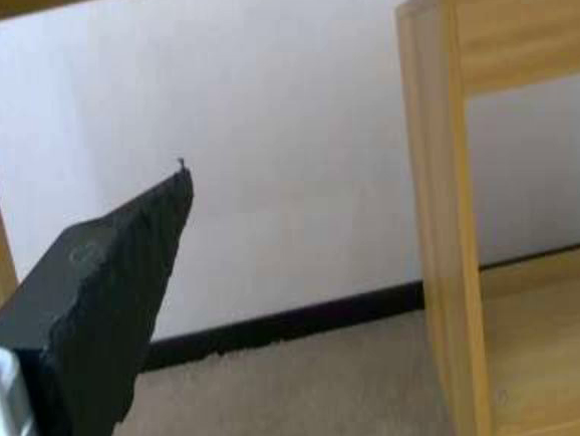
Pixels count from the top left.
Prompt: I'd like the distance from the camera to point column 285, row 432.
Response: Roughly 81.4 centimeters from the viewpoint.

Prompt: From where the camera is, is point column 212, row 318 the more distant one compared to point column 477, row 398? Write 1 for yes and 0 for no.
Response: 1

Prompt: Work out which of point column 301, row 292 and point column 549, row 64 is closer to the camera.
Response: It looks like point column 549, row 64 is nearer.

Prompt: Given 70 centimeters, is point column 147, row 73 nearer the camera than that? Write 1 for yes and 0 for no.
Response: 0

